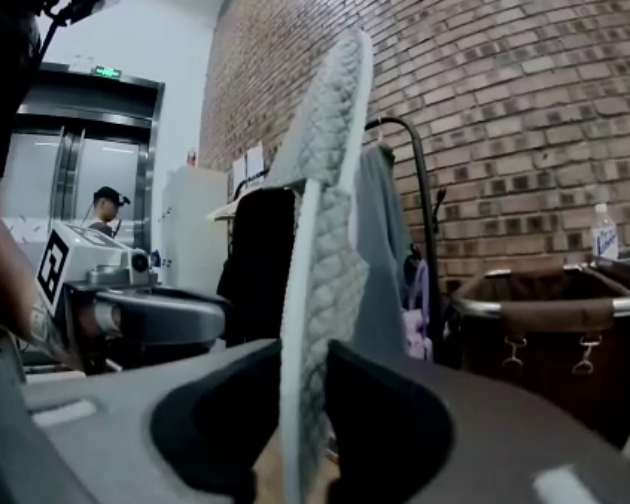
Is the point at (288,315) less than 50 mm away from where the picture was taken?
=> no
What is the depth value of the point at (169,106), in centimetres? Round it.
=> 212 cm
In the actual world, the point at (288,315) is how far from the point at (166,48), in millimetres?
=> 3837 mm
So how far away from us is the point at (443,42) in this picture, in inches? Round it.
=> 23 in
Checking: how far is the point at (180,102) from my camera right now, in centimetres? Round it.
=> 221 cm
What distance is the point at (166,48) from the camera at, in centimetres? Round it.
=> 196 cm
